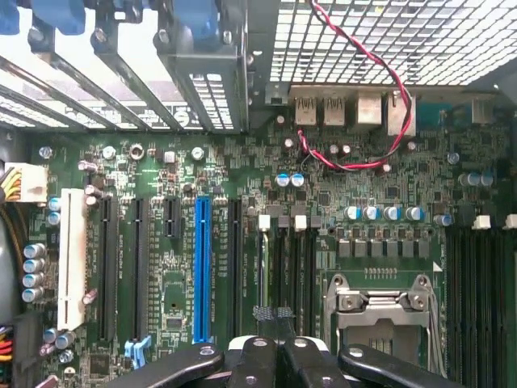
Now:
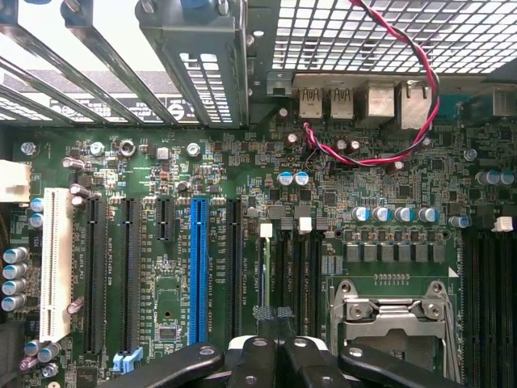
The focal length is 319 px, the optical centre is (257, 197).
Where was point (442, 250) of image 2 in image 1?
[427, 246]
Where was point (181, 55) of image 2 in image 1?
[190, 75]
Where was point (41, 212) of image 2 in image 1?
[58, 211]
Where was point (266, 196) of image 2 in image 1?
[265, 196]
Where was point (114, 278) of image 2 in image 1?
[124, 272]
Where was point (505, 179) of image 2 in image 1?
[484, 181]
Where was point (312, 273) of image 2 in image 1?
[307, 267]
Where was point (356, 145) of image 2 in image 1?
[347, 150]
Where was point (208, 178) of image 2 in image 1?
[211, 179]
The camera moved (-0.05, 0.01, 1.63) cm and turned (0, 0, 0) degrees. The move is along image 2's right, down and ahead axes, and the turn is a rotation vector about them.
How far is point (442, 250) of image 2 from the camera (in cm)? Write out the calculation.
Same point in image 1: (427, 246)
Lens distortion: small
With the camera's turn undone = (427, 246) rotated by (0, 0, 0) degrees = (427, 246)
Parallax in x = 427 - 442 = -15 px
Pixels from centre = 427 - 257 = 170 px
Depth = (focal length * move right - pixels from centre * move ahead) / parallax = (319 * (-0.05) - 170 * 1.63) / (-15) = (-15.95 - 277.1) / (-15) = -293.05 / (-15) = 19.5 cm
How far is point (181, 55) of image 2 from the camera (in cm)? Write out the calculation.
Same point in image 1: (190, 75)
Lens distortion: small
With the camera's turn undone = (190, 75) rotated by (0, 0, 0) degrees = (190, 75)
Parallax in y = 75 - 55 = 20 px
Pixels from centre = 75 - 197 = -122 px
Depth = (focal length * move down - pixels from centre * move ahead) / parallax = (319 * 0.01 - (-122) * 1.63) / 20 = (3.19 - (-198.86)) / 20 = 202.05 / 20 = 10.1 cm
